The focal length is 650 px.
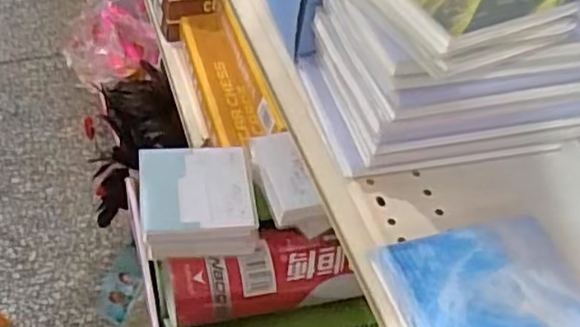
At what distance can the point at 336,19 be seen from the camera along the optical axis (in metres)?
0.40

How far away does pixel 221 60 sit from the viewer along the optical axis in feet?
2.36

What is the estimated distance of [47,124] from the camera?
1403 millimetres

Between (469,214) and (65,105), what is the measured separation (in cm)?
120.6

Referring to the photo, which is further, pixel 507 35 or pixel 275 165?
pixel 275 165

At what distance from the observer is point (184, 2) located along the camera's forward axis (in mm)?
752

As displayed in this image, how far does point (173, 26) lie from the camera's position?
2.548ft

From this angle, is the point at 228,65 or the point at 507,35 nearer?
the point at 507,35

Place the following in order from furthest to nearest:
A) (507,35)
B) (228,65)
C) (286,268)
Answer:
1. (228,65)
2. (286,268)
3. (507,35)

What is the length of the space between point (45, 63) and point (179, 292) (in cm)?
119.8

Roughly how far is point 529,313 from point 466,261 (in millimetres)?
39

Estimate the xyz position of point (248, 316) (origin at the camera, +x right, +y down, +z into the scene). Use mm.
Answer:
(-35, 123, 514)

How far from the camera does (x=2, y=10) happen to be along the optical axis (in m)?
1.60

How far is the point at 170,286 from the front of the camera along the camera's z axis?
0.52 m

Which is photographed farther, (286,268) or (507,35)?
(286,268)

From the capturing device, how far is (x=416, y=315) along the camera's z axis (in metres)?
0.33

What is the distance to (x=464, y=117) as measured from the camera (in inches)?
14.69

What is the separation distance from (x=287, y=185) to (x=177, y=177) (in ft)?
0.28

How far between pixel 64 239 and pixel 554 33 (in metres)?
1.07

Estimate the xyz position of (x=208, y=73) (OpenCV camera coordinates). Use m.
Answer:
(-0.093, -0.099, 0.722)

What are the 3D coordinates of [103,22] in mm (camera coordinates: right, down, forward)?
(-390, -291, 1327)

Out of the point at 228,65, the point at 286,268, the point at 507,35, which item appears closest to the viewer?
the point at 507,35

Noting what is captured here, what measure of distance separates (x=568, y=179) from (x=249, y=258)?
217 mm
